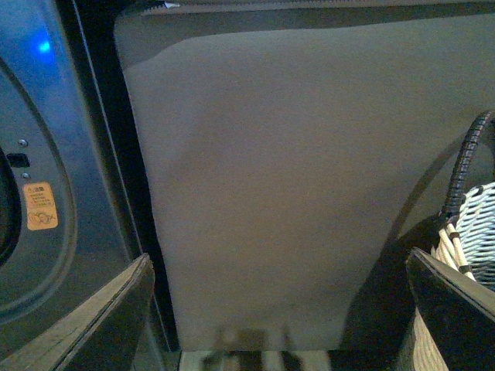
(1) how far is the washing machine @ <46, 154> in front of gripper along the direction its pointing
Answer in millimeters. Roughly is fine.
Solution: 215
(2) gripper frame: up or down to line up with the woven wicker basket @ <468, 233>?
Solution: down
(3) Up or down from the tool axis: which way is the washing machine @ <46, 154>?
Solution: down
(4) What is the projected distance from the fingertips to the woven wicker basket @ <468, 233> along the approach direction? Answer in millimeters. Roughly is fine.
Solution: 209
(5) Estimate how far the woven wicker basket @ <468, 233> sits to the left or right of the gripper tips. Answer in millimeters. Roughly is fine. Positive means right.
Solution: 250
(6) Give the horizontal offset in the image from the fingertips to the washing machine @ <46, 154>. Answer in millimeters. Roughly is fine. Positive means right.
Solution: -217
